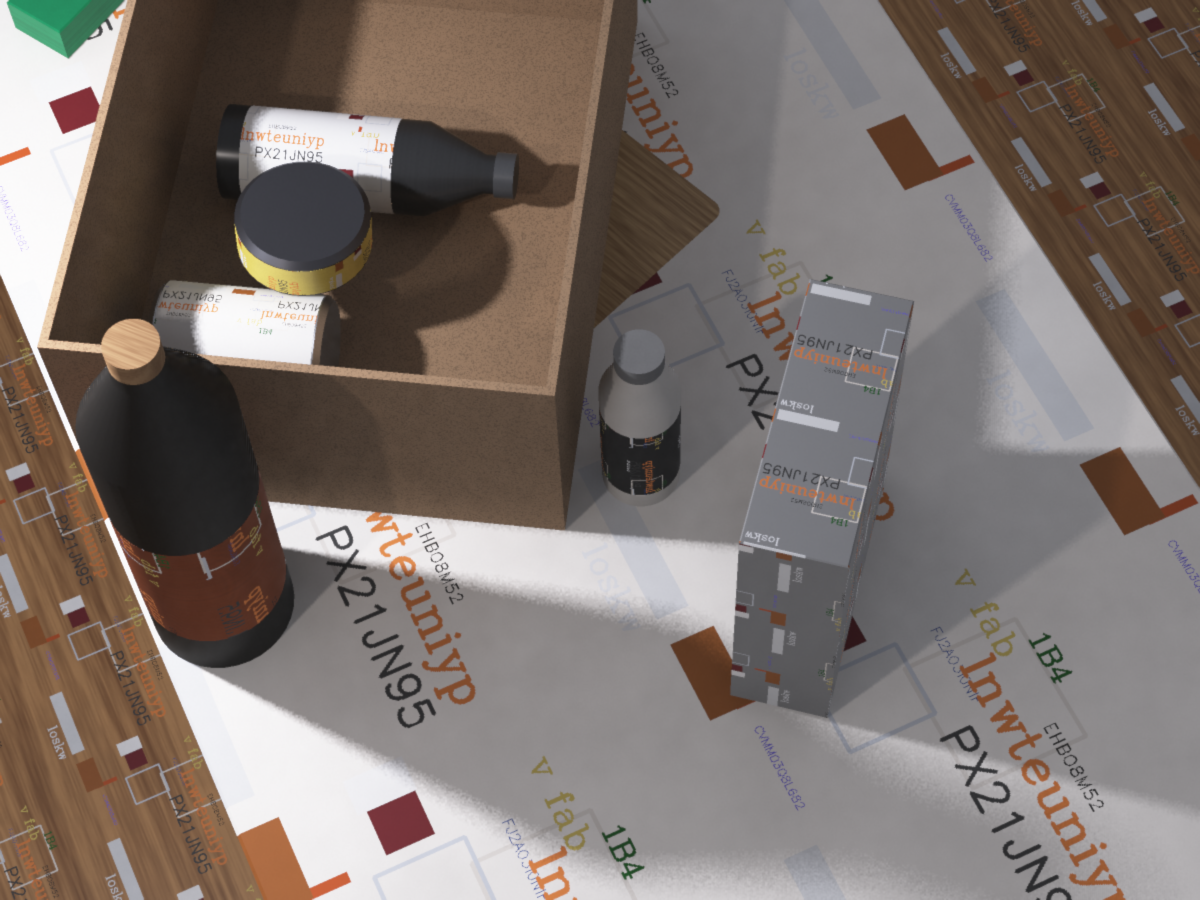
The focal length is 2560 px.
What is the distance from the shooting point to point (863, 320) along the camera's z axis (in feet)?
4.67

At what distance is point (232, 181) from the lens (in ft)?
5.49

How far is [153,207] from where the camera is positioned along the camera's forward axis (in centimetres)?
167.7

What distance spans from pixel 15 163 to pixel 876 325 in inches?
25.50

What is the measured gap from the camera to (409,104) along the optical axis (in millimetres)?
1751

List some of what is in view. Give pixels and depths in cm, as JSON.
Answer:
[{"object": "box", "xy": [817, 496], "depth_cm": 137.1}, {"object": "bottle", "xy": [640, 421], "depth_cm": 151.0}]

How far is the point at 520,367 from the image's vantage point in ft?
5.41

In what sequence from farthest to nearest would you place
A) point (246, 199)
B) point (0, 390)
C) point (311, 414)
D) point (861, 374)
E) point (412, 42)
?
point (0, 390) → point (412, 42) → point (246, 199) → point (311, 414) → point (861, 374)

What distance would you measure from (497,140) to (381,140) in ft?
0.34

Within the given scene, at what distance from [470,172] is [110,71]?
0.801ft

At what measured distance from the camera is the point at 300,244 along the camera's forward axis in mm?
1583

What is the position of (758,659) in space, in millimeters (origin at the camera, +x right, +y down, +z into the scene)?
(92, 121, 1484)

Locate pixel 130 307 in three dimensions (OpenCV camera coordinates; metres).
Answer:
(-0.301, -0.091, 1.644)

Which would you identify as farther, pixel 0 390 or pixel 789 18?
pixel 0 390

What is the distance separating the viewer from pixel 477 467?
1536 mm

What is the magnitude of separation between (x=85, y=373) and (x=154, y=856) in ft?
3.26

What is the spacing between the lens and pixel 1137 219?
2694 millimetres

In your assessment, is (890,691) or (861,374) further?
(890,691)
